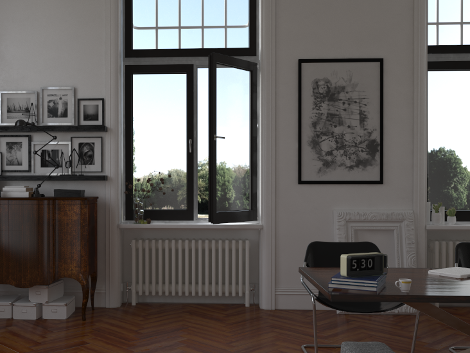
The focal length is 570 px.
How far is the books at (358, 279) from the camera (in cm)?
331.3
